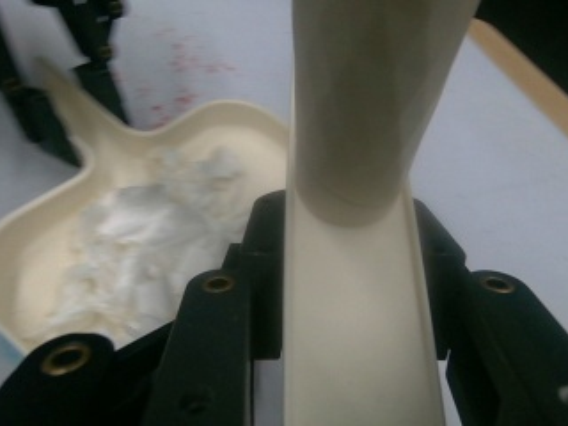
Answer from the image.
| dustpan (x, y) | (27, 258) |
